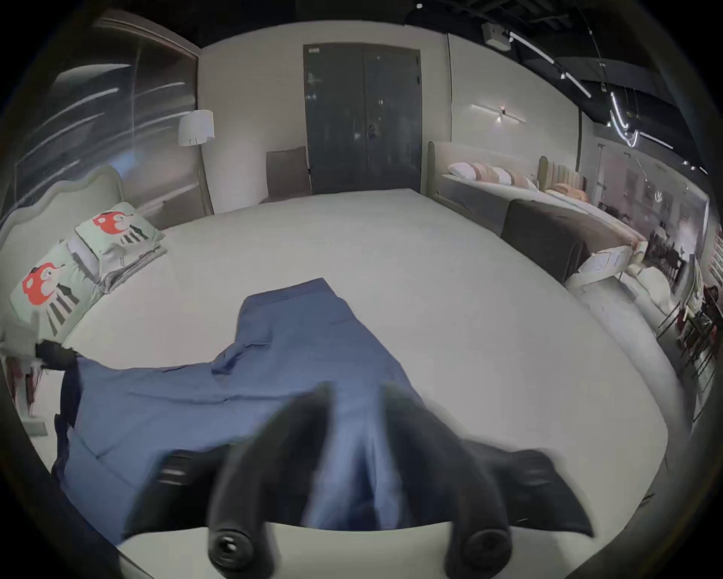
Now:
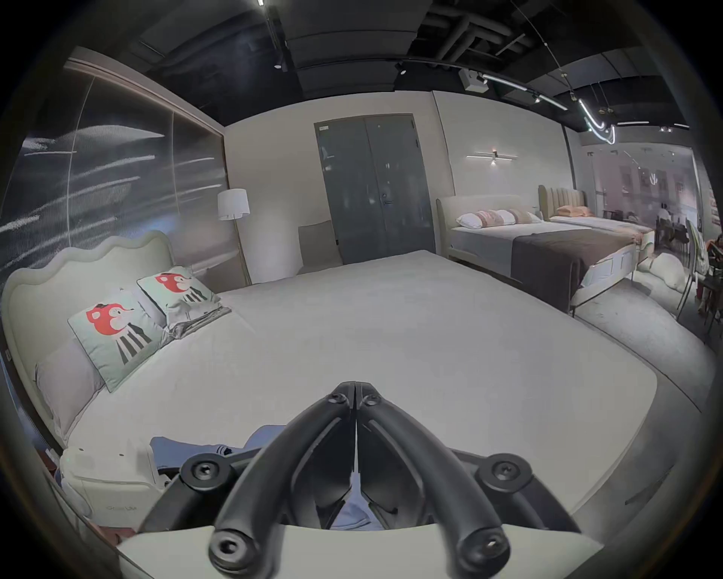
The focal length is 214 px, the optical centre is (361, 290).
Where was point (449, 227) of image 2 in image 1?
[438, 172]
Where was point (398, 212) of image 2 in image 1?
[385, 148]
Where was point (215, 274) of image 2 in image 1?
[173, 207]
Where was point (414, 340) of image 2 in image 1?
[388, 323]
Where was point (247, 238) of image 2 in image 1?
[211, 167]
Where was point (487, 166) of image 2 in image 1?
[491, 120]
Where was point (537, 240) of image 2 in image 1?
[537, 208]
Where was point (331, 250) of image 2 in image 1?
[301, 180]
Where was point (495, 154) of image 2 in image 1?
[502, 111]
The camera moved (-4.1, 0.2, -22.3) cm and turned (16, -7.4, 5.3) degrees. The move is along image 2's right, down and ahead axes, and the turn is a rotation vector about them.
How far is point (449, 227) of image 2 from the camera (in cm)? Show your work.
Match in image 1: (438, 172)
Lens distortion: too large to triangulate
Depth by eye: about 273.3 cm
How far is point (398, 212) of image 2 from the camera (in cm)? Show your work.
Match in image 1: (385, 148)
Lens distortion: too large to triangulate
Depth by eye: about 285.2 cm
